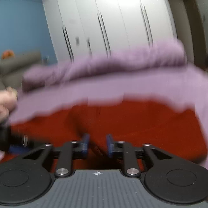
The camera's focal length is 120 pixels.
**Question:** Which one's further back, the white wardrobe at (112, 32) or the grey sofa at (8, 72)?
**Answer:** For the white wardrobe at (112, 32) versus the grey sofa at (8, 72), the deeper object is the white wardrobe.

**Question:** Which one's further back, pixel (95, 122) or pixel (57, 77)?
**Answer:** For pixel (95, 122) versus pixel (57, 77), the deeper object is pixel (57, 77).

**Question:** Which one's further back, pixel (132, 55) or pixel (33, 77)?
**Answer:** For pixel (132, 55) versus pixel (33, 77), the deeper object is pixel (33, 77).

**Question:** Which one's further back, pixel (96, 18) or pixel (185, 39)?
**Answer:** For pixel (96, 18) versus pixel (185, 39), the deeper object is pixel (185, 39).

